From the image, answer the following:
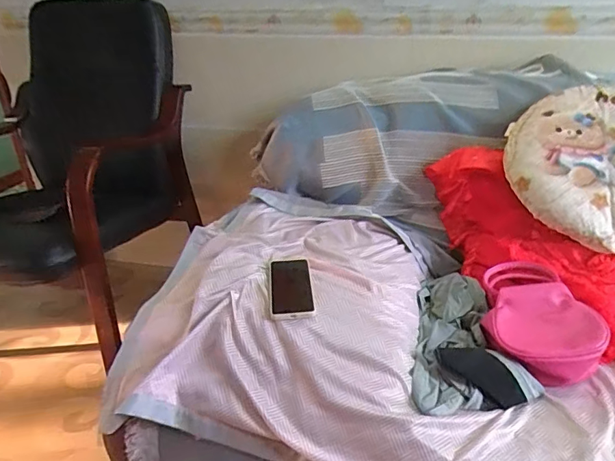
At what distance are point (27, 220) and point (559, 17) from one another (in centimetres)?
153.6

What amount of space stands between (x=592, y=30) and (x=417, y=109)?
499mm

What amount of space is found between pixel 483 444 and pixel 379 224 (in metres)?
0.503

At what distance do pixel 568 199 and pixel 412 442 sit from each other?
0.548m

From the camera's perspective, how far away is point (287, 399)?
2.354 feet

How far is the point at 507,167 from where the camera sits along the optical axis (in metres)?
0.968

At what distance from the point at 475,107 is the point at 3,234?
4.041 feet

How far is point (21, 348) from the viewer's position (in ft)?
4.863

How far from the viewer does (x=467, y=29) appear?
48.72 inches

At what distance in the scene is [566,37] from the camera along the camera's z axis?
115.2cm

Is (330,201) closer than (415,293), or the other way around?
(415,293)

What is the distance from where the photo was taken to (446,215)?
3.640 ft

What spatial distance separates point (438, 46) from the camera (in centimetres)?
129.4

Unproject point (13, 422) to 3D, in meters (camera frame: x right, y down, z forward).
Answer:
(-0.733, 0.480, 1.228)

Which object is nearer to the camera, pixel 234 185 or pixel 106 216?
pixel 106 216

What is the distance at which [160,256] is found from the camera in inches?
71.53

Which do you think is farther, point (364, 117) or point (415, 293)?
point (364, 117)

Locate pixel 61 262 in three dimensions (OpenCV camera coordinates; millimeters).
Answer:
(-592, 77, 1180)

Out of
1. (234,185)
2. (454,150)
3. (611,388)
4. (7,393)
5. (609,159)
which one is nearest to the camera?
(611,388)

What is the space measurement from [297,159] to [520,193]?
545 millimetres

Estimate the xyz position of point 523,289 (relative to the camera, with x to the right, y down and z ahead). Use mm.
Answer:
(402, 110, 849)

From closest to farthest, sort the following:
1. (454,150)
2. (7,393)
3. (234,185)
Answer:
(454,150)
(7,393)
(234,185)

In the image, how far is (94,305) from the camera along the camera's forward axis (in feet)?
4.289
